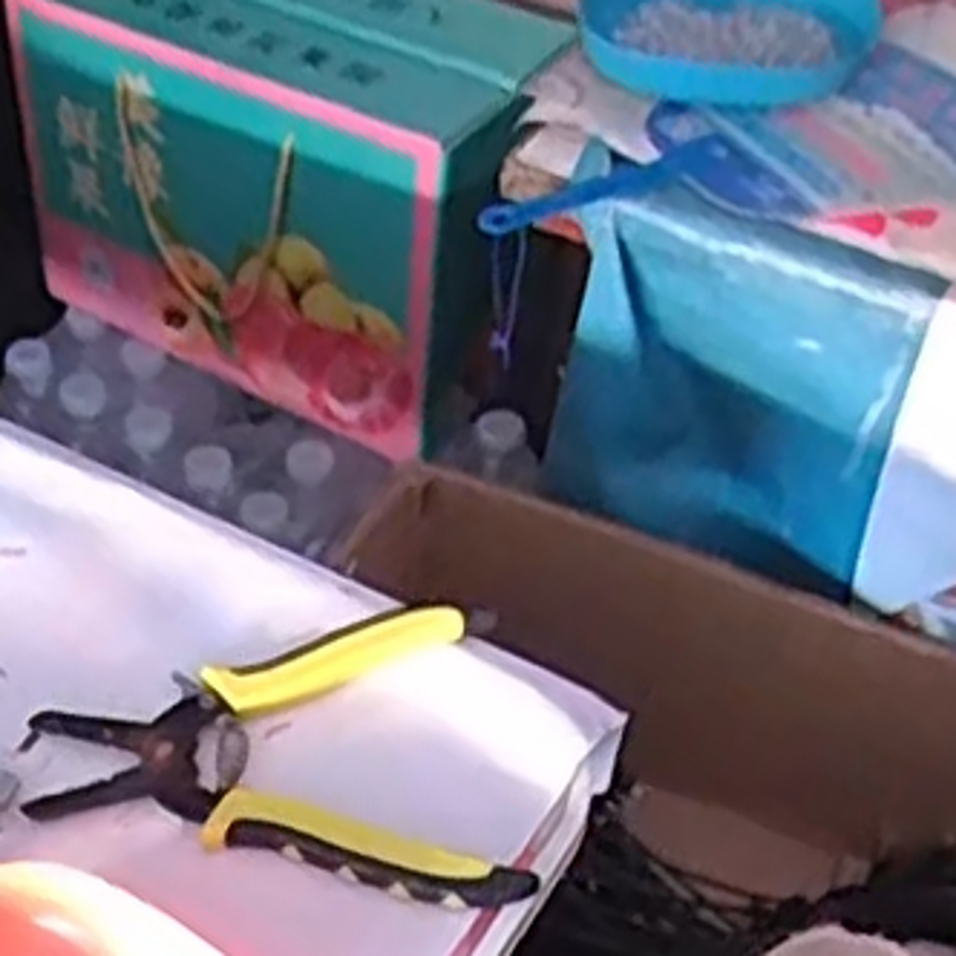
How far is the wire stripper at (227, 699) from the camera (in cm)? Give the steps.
Edge pixels: (32, 741), (467, 618)
Actual size ≈ 15.0 cm
Size in pixels = √((467 − 32)² + (741 − 618)²) = 452 px
Focal length ≈ 1610 px
Depth = focal length × actual size / size in pixels = 1610 × 15.0 / 452 = 53.4 cm
